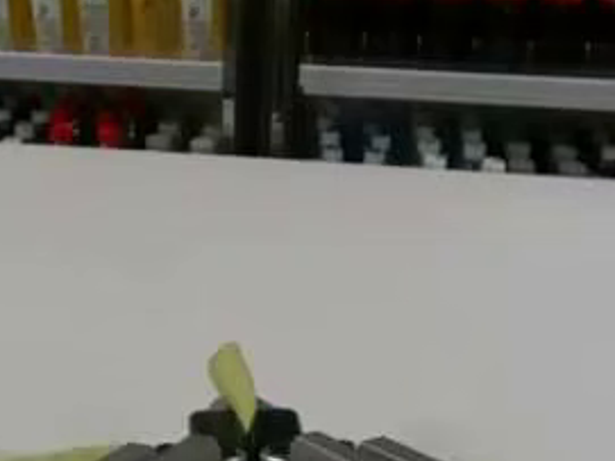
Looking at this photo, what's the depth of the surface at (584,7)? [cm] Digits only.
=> 103.3
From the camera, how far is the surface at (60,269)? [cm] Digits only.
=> 42.5
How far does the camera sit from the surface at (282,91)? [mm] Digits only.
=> 1004
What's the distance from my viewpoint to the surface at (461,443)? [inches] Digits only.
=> 13.1
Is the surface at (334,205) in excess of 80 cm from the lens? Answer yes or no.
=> no
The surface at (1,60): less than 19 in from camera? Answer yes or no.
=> no
